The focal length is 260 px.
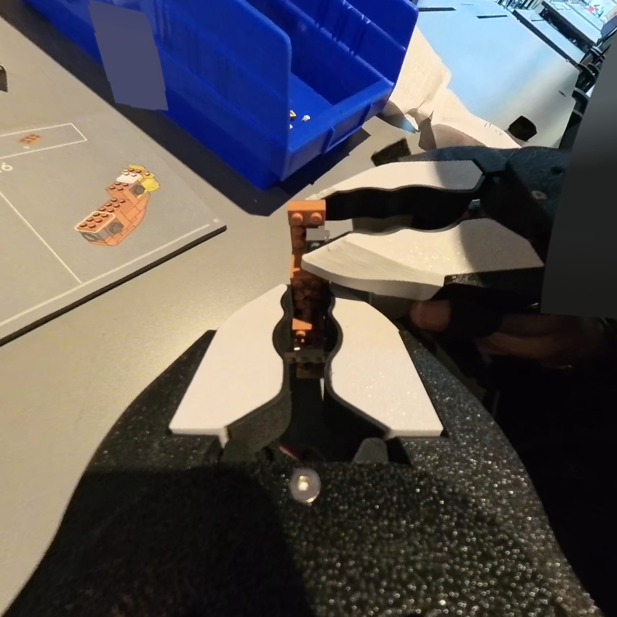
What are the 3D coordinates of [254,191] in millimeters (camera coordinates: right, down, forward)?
(-45, -99, 218)

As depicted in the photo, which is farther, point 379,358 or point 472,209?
point 472,209

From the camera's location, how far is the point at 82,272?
0.144 metres

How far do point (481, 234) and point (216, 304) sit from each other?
0.146 meters

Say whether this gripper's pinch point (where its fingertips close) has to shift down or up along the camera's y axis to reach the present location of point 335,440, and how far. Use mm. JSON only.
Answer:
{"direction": "down", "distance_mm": 90}

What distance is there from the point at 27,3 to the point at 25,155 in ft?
0.598

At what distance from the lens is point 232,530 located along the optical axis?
0.043 metres

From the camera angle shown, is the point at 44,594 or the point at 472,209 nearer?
the point at 44,594

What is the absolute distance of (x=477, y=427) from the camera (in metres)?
0.063

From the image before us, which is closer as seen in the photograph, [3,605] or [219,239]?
[3,605]

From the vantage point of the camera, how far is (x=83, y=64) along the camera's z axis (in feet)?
0.696

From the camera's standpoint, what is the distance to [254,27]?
0.130m

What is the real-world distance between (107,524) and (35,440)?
11.0cm

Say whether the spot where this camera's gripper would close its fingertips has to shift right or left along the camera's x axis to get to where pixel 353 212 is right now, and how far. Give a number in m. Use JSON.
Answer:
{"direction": "right", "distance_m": 0.023}

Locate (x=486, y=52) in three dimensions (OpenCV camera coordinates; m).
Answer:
(0.588, -0.845, 0.855)

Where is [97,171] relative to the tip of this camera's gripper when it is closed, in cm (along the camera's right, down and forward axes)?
(-14.1, -8.1, 3.0)

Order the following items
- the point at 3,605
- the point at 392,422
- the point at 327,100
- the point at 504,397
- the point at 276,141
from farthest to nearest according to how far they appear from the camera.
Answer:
the point at 327,100, the point at 504,397, the point at 276,141, the point at 3,605, the point at 392,422

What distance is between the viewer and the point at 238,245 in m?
0.191

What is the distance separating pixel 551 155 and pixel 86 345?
0.831 ft

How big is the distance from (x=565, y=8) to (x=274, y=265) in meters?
5.638

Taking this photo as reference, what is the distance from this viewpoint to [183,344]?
150mm

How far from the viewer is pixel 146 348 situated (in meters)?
0.142

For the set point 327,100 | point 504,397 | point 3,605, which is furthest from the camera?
point 327,100

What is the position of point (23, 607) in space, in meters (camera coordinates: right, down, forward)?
(-0.043, 0.045, 0.039)

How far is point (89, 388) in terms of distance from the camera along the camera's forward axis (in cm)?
12.7

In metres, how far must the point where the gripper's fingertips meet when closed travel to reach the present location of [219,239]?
0.087

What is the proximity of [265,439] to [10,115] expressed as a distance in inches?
10.57
